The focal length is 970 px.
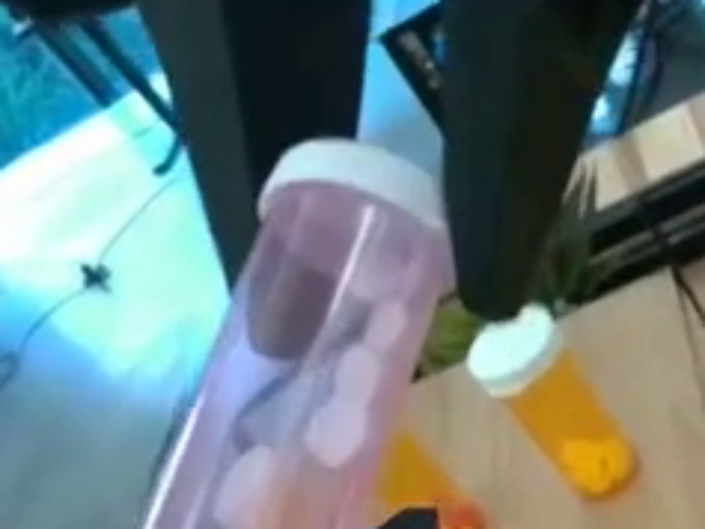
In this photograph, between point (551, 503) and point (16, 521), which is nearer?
point (551, 503)

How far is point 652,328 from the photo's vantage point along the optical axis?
1.064ft

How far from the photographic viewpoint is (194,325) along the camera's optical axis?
3158mm

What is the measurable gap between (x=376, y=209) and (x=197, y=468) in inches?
1.40

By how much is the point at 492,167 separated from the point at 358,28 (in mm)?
61

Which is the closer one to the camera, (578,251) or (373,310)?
(373,310)

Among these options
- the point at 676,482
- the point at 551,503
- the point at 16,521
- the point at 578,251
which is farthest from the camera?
the point at 16,521

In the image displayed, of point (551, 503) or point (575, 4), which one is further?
point (551, 503)

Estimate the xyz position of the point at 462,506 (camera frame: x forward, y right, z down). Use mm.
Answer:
(299, 35, 77)

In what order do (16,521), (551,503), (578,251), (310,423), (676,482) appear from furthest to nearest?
(16,521) > (578,251) > (551,503) > (676,482) > (310,423)

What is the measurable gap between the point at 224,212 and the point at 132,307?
11.538 feet

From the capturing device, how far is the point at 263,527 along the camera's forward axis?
9.8cm

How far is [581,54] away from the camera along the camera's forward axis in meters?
0.12

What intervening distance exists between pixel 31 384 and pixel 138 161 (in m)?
1.48

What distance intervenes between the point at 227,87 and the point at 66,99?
4.93 metres

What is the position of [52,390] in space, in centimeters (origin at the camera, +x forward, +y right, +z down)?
(343.2, -98.2, 43.3)

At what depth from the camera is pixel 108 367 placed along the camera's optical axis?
3.32 meters

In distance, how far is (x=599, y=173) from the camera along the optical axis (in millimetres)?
708

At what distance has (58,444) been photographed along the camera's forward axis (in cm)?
309.3

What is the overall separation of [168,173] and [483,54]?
4.41 metres

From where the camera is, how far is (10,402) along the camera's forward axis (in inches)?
139.61

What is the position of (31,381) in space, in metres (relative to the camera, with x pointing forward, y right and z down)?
(3.576, -1.090, 0.419)

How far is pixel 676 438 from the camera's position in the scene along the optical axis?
0.28 meters
